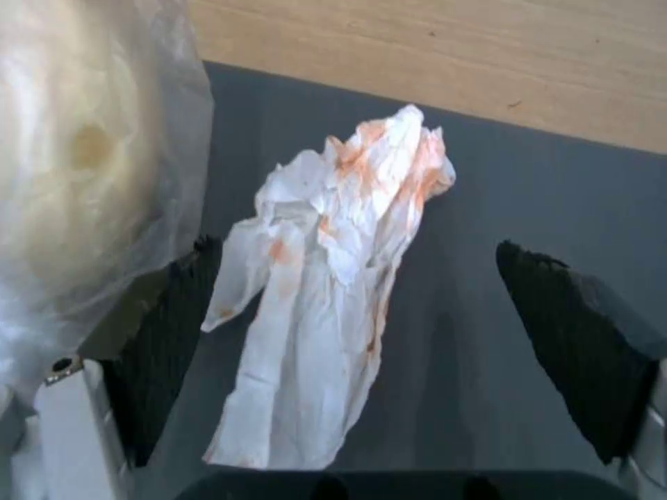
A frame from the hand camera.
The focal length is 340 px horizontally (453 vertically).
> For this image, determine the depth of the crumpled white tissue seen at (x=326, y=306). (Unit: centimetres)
11.9
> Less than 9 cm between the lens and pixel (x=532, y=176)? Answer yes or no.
no
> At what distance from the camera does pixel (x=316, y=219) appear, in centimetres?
12.9
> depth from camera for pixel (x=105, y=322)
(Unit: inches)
3.1
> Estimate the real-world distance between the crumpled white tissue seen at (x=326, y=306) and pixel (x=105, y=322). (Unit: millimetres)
65
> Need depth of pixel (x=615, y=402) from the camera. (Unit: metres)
0.076
